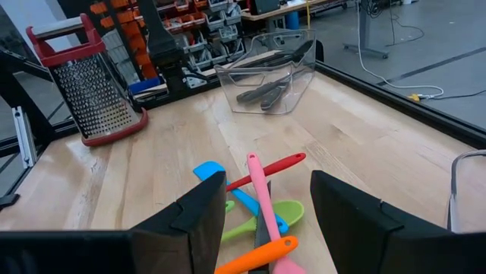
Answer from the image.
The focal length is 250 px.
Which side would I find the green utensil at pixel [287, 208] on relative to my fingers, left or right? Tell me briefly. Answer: Right.
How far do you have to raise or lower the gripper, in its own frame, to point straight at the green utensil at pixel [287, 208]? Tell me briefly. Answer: It's 12.9 cm down.
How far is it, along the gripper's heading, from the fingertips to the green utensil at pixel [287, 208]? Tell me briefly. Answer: The green utensil at pixel [287, 208] is 15.4 cm ahead.
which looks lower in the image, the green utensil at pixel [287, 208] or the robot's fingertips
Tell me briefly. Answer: The green utensil at pixel [287, 208] is lower in the image.
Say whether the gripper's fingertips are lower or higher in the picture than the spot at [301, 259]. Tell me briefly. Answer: In the picture, the gripper's fingertips appear higher than the spot at [301, 259].
